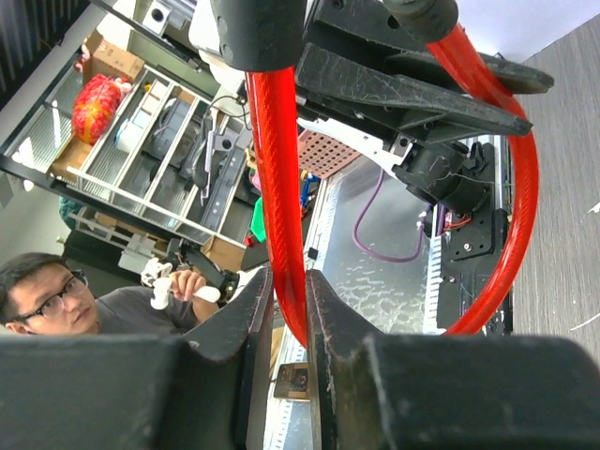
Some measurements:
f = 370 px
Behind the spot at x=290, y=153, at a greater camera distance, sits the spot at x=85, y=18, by 3926 millimeters.
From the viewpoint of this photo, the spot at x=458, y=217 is 577 millimeters away.
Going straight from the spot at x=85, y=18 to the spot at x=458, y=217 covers 4900 millimeters.
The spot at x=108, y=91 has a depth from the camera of 3680 millimeters.
